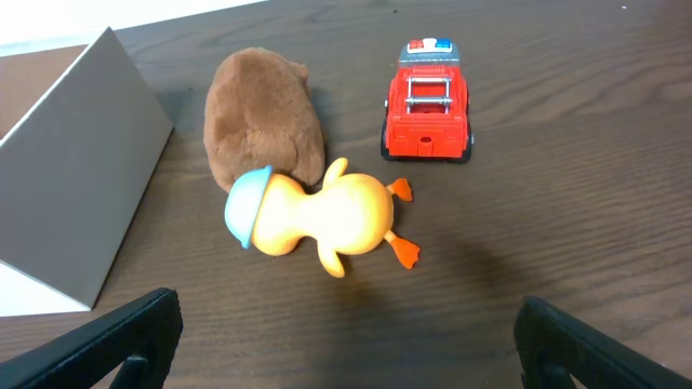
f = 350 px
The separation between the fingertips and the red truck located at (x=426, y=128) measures 17.1 cm.
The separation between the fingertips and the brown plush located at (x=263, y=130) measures 16.4 cm.
